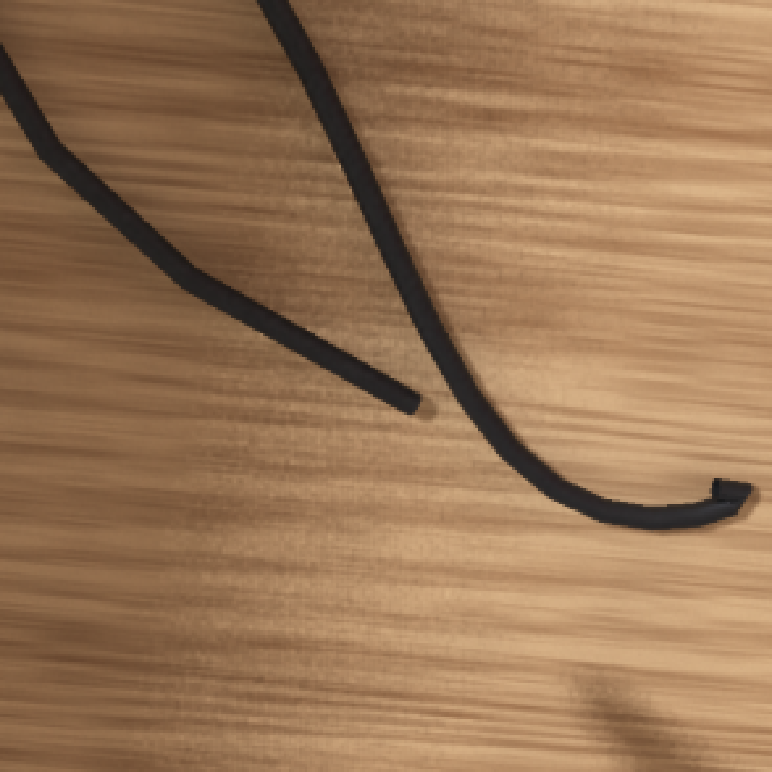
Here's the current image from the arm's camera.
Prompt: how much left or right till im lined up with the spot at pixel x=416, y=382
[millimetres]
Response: 20 millimetres right

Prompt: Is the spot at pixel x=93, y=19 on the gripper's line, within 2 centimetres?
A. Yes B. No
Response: B.

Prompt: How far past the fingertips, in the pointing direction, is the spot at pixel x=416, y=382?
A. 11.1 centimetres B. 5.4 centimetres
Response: A.

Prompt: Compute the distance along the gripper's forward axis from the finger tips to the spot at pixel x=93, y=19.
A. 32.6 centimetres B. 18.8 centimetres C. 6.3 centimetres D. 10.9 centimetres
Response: D.

